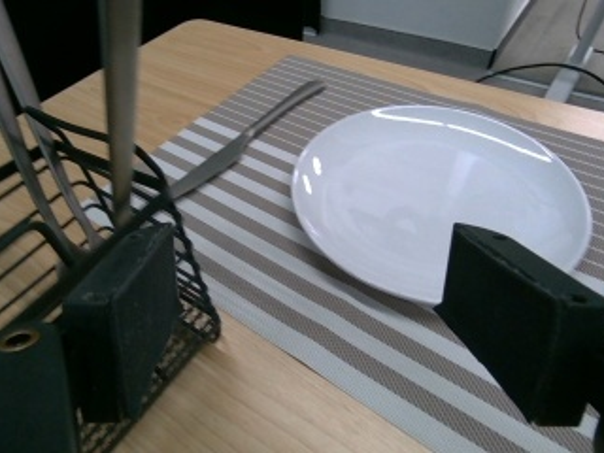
camera distance: the plate at pixel <442, 193> less than point <121, 212>?

No

closer to camera: point <59, 212> or point <540, 251>? Tell me briefly.

Point <540, 251> is closer to the camera.

Point <242, 397> from the plate at pixel <442, 193>, distance in cm? Tell me briefly.

The distance is about 20.3 cm.

For this image, determine the depth of point <236, 350>. Report lengths in cm. Tell me briefly.

24.1 cm or so.

In this picture, how far from the camera is point <404, 51> in cm? Tell me briefly.

I'd estimate 179.6 cm.

Is point <242, 397> farther from the camera than point <544, 48>, or is it the other way around? Tell me briefly.

My answer is point <544, 48>.

distance from point <404, 51> to point <121, 212> in cm? Tell me briefly.

Around 189.2 cm, point to point.

